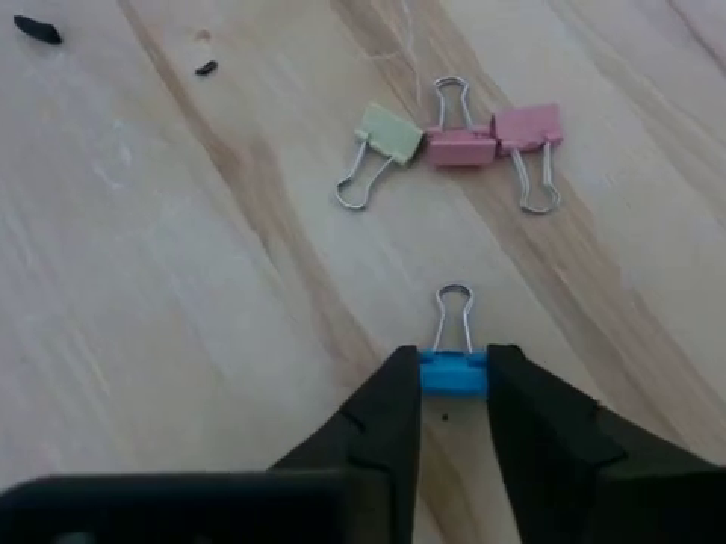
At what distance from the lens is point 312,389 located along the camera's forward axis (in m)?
0.100

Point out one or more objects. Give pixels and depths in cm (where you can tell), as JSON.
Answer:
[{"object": "pale yellow clip", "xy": [392, 135]}, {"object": "blue binder clip", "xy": [454, 375], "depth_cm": 9.5}]

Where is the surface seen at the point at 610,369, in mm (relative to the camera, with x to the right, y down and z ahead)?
(48, 19, 91)

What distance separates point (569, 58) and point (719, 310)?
6.0cm

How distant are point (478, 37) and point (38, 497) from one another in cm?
10.8

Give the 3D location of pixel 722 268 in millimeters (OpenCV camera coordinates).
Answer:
(72, -1, 92)

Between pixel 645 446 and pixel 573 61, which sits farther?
pixel 573 61

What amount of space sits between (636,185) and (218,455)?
0.329 feet

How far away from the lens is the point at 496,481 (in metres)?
0.093

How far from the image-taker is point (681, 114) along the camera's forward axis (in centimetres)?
9.6

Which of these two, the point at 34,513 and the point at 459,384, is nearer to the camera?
the point at 34,513

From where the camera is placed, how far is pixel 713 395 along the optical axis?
0.291 ft

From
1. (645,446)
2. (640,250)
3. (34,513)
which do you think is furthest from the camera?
(640,250)

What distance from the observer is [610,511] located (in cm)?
5.0

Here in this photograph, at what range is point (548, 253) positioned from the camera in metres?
0.095

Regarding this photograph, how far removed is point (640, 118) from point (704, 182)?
0.018m

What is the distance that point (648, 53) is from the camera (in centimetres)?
9.8

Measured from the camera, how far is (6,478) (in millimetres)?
102
